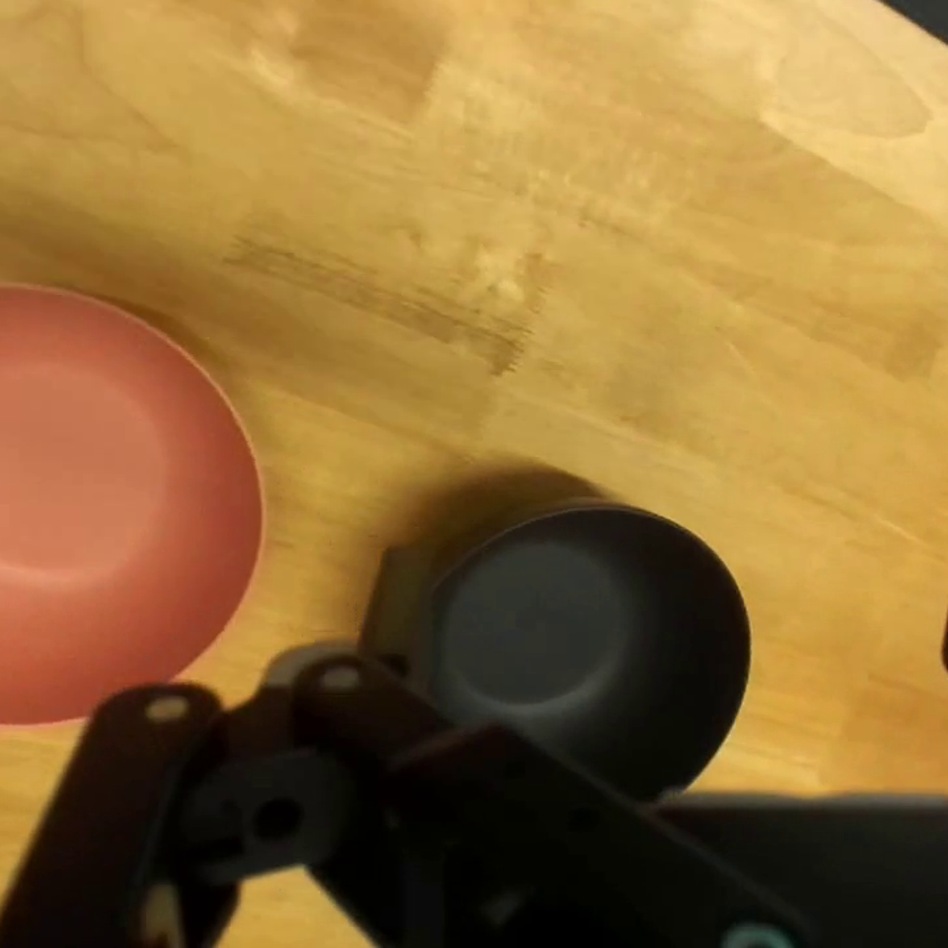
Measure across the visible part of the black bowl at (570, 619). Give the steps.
True span: about 15.4 cm
Edge pixels: (448, 569), (740, 699)
Apparent span = sqrt((740 - 448)^2 + (699 - 569)^2) = 320 px
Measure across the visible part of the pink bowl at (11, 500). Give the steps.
True span: about 16.6 cm
Edge pixels: (3, 287), (3, 724)
Apparent span = 724 - 287 = 437 px
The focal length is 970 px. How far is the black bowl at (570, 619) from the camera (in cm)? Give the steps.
Depth = focal length * true span / apparent span = 970 * 15.4 / 320 = 46.7 cm
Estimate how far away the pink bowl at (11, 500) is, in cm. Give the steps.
Depth = focal length * true span / apparent span = 970 * 16.6 / 437 = 36.8 cm
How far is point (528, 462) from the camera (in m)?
0.463
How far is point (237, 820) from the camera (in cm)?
11.1
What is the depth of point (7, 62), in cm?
36.0
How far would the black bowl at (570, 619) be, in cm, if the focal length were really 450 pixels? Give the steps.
Depth = focal length * true span / apparent span = 450 * 15.4 / 320 = 21.7 cm
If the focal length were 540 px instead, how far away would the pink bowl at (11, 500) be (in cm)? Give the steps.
Depth = focal length * true span / apparent span = 540 * 16.6 / 437 = 20.5 cm
